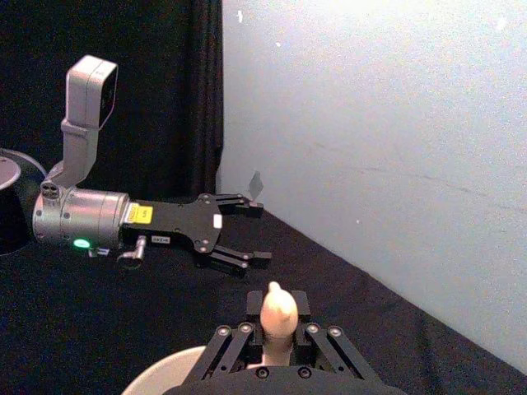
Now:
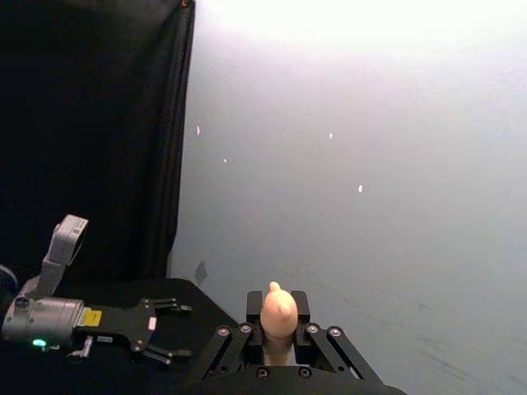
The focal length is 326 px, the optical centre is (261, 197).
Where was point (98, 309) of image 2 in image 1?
[148, 205]
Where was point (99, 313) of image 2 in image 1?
[149, 209]
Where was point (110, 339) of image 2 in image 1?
[167, 239]
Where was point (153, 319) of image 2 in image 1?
[218, 217]
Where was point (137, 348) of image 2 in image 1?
[202, 249]
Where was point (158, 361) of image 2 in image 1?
[232, 265]
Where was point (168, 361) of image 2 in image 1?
[244, 264]
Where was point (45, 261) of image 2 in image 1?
[65, 124]
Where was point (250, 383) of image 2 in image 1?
on the gripper
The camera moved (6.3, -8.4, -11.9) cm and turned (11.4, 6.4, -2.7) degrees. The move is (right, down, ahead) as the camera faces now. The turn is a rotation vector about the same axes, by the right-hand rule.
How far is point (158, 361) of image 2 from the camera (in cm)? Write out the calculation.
Same point in image 1: (232, 265)
Lens distortion: small
Without the rotation = (232, 265) rotated by (-11.4, -6.4, 2.7) degrees = (186, 336)
Disparity in x = 186 - 158 = 28 px
Pixels from centre = 186 - 261 = -75 px
Depth = (focal length × move right - pixels from centre × move ahead) / disparity = (326 × 6.3 - (-75) × (-11.9)) / 28 = (2053.8 - 892.5) / 28 = 1161.3 / 28 = 41.5 cm
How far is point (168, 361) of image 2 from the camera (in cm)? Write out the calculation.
Same point in image 1: (244, 264)
Lens distortion: small
Without the rotation = (244, 264) rotated by (-11.4, -6.4, 2.7) degrees = (200, 335)
Disparity in x = 200 - 168 = 32 px
Pixels from centre = 200 - 261 = -61 px
Depth = (focal length × move right - pixels from centre × move ahead) / disparity = (326 × 6.3 - (-61) × (-11.9)) / 32 = (2053.8 - 725.9) / 32 = 1327.9 / 32 = 41.5 cm
